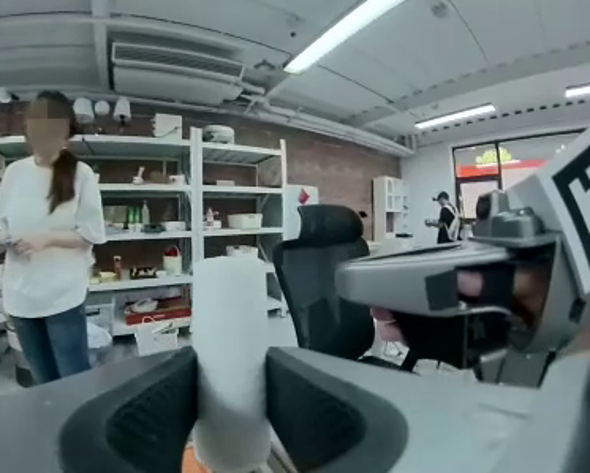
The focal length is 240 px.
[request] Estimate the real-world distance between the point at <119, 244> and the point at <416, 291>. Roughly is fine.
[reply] Roughly 260 cm
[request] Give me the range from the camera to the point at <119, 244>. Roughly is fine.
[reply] Roughly 199 cm
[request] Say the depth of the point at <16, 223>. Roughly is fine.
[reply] Roughly 47 cm
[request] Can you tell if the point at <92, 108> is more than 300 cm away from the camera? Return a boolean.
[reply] False
